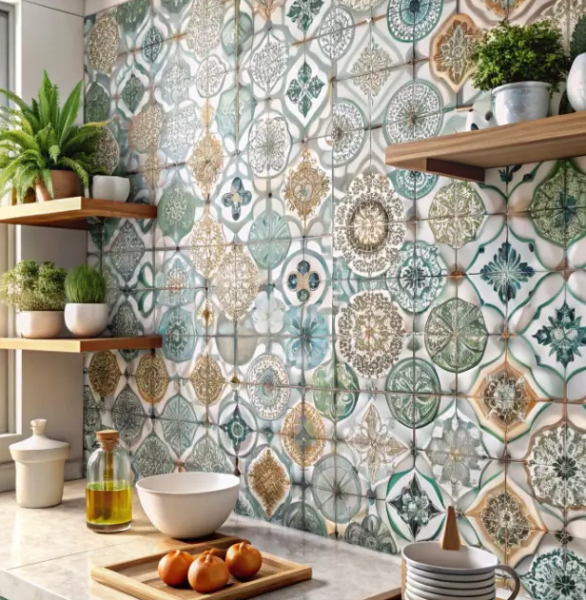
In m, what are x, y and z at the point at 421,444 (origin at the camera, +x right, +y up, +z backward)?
(0.27, -0.30, -1.67)

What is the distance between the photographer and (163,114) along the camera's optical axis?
2.28 meters

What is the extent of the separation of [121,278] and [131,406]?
14.9 inches

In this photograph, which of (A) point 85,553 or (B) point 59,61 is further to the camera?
(B) point 59,61

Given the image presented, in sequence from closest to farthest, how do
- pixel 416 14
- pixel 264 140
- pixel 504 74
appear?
1. pixel 504 74
2. pixel 416 14
3. pixel 264 140

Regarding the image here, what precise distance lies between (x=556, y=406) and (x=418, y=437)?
1.05 feet

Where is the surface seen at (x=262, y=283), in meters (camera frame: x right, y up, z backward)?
(-0.08, 0.04, -2.00)

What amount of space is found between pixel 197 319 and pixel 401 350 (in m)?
0.67

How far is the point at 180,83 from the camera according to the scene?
7.31 ft

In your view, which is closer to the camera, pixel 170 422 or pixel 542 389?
pixel 542 389

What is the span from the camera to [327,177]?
1853 millimetres

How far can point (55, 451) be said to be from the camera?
2169mm

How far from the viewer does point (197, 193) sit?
2175 mm

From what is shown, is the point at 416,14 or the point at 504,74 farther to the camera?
the point at 416,14

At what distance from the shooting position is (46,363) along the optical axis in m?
2.45

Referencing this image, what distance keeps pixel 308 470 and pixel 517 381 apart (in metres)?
0.59

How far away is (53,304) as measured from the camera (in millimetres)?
2307

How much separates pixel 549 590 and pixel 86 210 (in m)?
1.42

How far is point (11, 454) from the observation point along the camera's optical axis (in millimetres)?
2179

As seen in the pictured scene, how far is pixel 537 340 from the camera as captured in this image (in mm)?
1491

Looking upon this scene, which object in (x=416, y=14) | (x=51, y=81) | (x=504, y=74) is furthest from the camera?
(x=51, y=81)

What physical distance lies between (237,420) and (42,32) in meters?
1.34

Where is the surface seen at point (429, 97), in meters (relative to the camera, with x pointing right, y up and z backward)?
(0.28, 0.41, -1.66)
